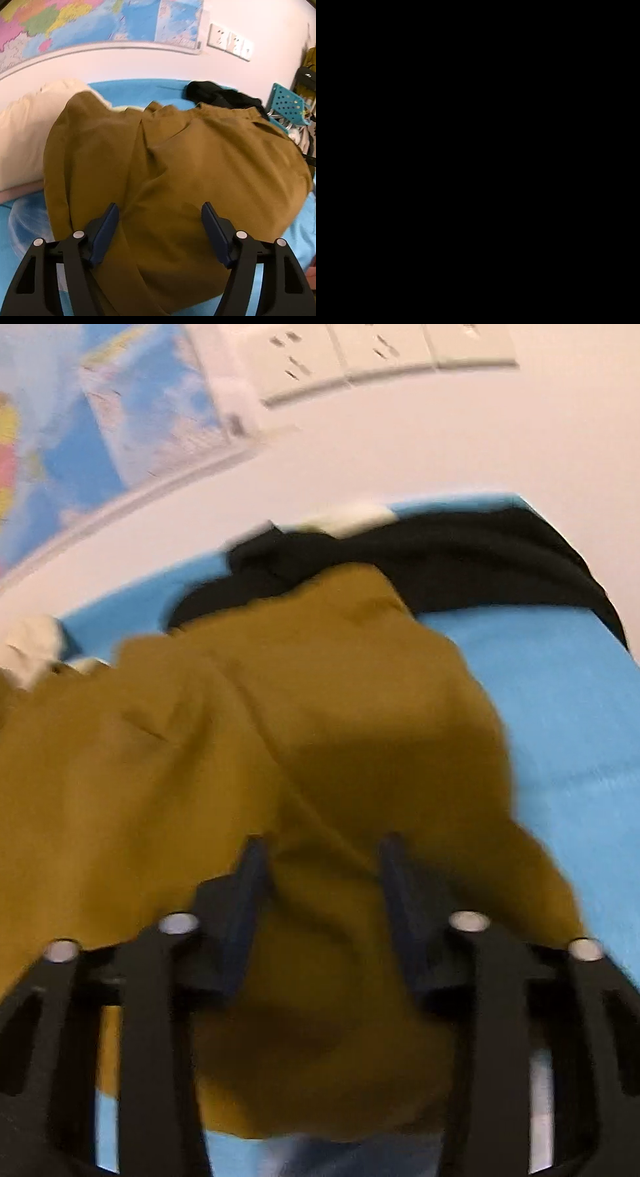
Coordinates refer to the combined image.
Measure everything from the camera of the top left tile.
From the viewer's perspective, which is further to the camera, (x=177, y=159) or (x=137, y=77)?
(x=137, y=77)

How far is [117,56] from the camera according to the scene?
0.298 meters

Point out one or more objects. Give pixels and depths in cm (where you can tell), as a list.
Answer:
- large mustard-brown garment (171, 165): 13.7 cm
- cream garment (4, 151)
- map (73, 21)

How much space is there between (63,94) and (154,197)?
0.227 meters

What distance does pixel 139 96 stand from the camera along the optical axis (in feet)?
1.247

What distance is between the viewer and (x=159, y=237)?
3.81 inches

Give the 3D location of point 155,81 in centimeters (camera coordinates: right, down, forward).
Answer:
(-0.8, -21.5, 38.3)

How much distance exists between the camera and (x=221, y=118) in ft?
0.794

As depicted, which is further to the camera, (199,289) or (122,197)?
(122,197)

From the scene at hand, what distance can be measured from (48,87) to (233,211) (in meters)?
0.381

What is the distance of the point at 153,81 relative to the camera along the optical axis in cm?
38.0

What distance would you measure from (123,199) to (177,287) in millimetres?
80

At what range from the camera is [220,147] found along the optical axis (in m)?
0.183

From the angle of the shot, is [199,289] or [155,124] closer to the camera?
[199,289]

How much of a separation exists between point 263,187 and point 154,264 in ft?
0.469

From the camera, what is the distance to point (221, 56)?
1.307ft

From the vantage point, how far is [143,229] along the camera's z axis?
0.330ft

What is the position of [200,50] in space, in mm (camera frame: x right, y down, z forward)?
(130, -340, 365)
